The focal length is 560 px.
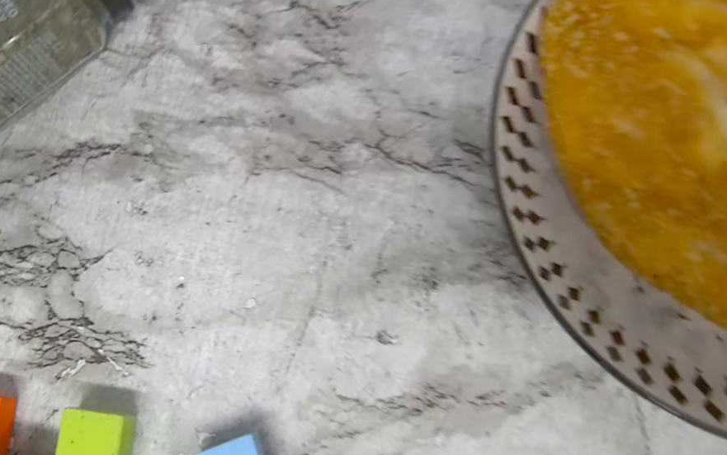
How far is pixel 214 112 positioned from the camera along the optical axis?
286mm

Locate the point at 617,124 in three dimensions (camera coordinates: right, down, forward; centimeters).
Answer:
(8.5, -3.2, 21.2)

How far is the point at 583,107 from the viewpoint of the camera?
221 mm

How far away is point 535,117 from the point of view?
25.5cm

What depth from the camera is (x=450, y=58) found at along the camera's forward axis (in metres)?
0.29

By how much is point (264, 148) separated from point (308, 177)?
1.07 inches

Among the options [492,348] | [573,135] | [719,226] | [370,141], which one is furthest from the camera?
[370,141]

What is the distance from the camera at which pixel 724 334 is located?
0.24 metres

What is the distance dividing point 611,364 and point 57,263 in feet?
0.82

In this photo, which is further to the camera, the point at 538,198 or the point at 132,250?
the point at 132,250

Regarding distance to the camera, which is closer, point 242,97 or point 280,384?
point 280,384

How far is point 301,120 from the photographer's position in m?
0.28

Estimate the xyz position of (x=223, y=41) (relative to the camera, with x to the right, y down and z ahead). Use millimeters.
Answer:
(-77, -91, 297)

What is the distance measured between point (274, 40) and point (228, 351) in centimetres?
15.3

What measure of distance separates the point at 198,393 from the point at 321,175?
0.375 feet

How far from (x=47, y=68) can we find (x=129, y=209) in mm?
75

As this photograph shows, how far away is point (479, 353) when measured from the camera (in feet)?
0.82

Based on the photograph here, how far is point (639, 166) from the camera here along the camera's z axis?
209 mm

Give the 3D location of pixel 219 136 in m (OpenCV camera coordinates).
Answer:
(-0.076, -0.043, 0.282)

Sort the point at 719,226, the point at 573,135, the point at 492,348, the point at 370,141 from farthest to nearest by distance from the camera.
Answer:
the point at 370,141
the point at 492,348
the point at 573,135
the point at 719,226

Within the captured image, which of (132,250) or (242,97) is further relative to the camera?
(242,97)

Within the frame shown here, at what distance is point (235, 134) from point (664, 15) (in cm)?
18.1

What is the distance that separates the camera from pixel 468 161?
27.7 centimetres
